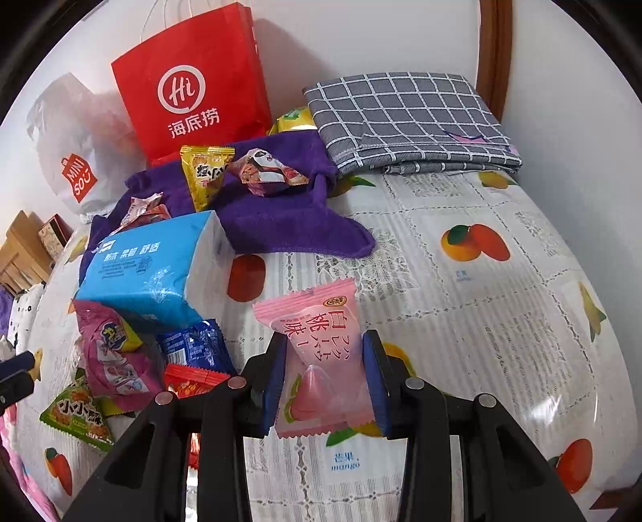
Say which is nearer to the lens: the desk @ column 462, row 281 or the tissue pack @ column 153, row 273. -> the tissue pack
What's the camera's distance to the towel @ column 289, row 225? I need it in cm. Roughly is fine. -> 21 centimeters
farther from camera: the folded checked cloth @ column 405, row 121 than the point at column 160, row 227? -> yep
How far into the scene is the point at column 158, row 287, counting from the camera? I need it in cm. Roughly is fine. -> 14 centimeters
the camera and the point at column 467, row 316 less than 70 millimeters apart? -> nope
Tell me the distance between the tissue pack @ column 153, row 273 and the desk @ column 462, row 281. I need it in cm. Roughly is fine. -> 24 centimeters
